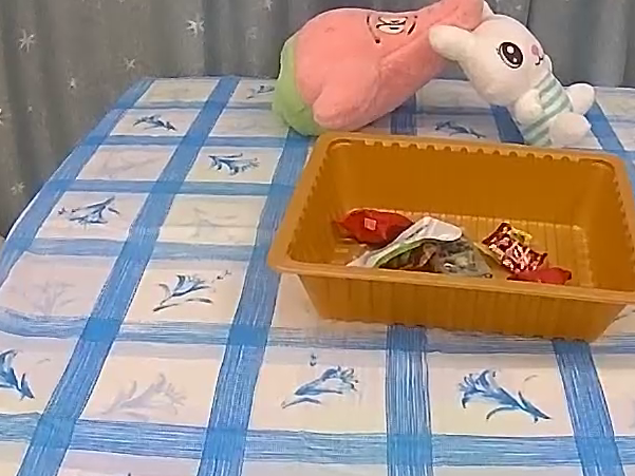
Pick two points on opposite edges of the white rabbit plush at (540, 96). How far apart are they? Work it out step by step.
Real size ≈ 15.9 cm
Edge pixels: (472, 29), (582, 137)
Size in the image = sqrt((582 - 472)^2 + (137 - 29)^2) = 154 px
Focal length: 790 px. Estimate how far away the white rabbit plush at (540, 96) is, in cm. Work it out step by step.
Depth = focal length * real size / size in the image = 790 * 15.9 / 154 = 81.6 cm
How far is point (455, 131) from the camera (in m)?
0.874
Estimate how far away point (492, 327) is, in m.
0.575
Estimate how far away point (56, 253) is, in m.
0.626
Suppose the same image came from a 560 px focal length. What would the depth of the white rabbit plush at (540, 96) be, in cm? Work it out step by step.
Depth = focal length * real size / size in the image = 560 * 15.9 / 154 = 57.8 cm
